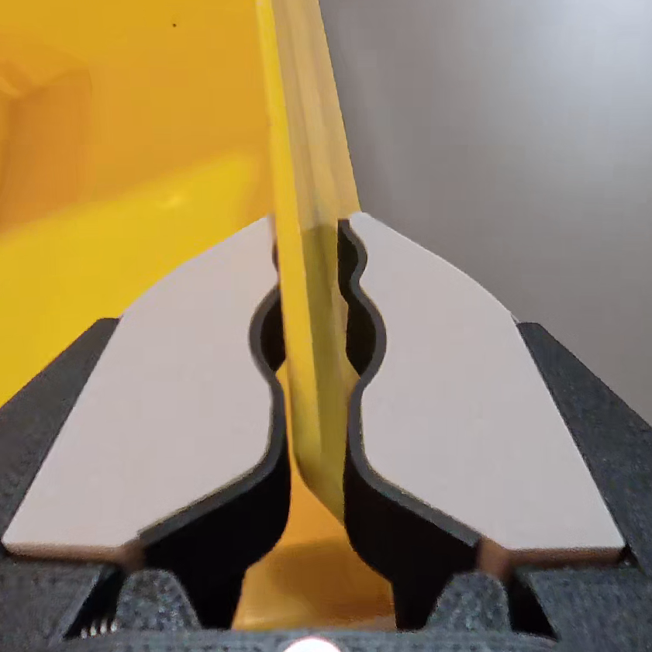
How far back from the lens is the surface at (102, 544) in m? -> 0.067
Which of the surface at (33, 309) and the surface at (89, 643) is at the front, depth-wise? -> surface at (89, 643)
At what distance from the camera does the surface at (521, 608) appear in m? -> 0.066
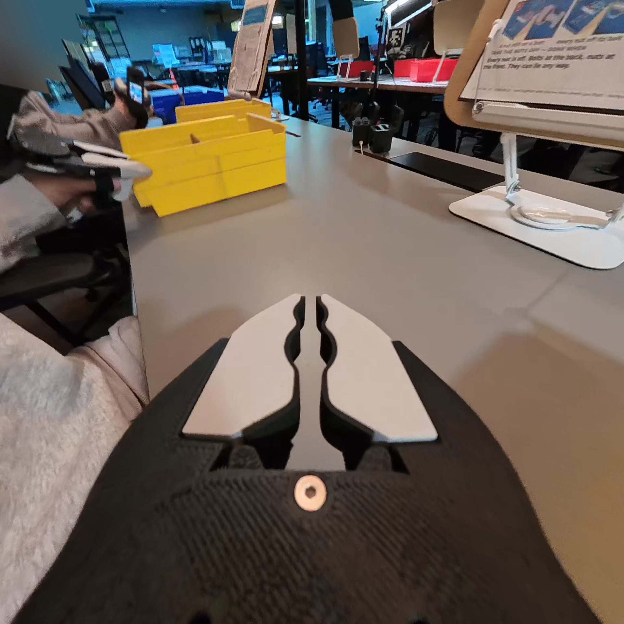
How far back from the lens is the grey bench at (371, 243) in m? -> 0.382
Which of the surface at (164, 14) and the surface at (46, 245) is at the front, depth-wise? -> surface at (46, 245)
At what distance from the camera does the surface at (537, 154) appear in m? -> 1.667
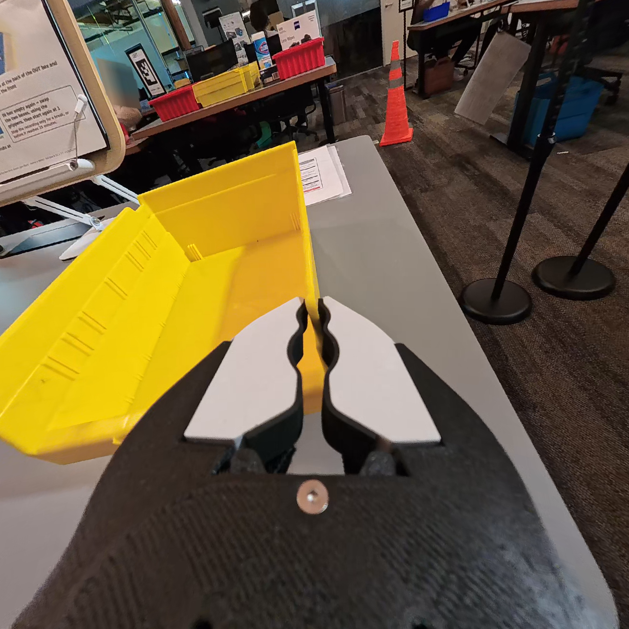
How far back from the lens is the grey table at (374, 272) in m? -> 0.281
Which of the long empty yellow bin at (142, 326) and the orange cone at (396, 102) is at the front, depth-wise? -> long empty yellow bin
At what distance from the camera does the surface at (401, 148) appear in m? -> 2.421
